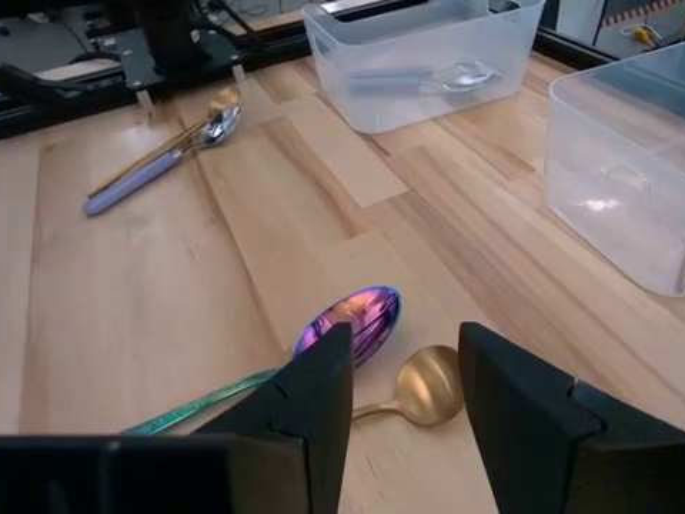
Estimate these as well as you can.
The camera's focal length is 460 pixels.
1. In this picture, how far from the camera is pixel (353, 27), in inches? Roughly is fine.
19 inches
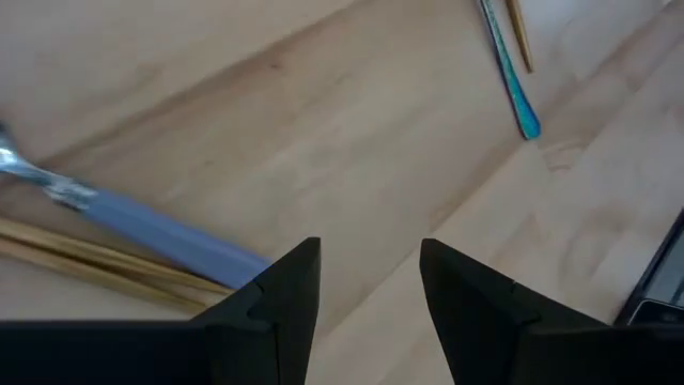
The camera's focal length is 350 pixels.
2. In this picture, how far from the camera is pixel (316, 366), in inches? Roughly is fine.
7 inches
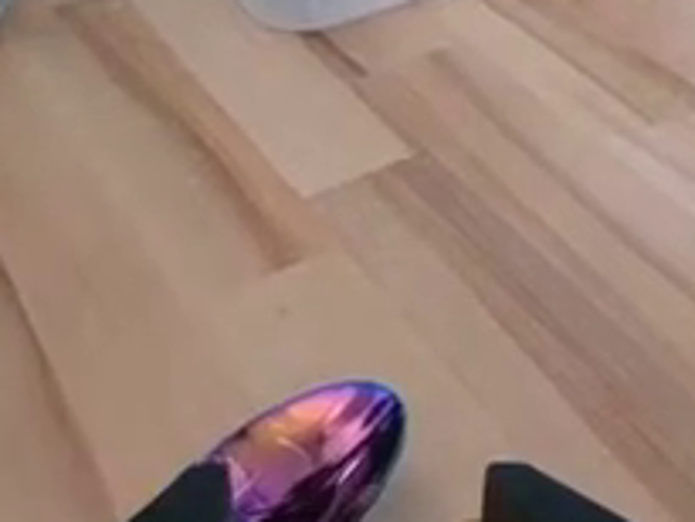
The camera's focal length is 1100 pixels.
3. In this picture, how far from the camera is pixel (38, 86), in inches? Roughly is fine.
16 inches
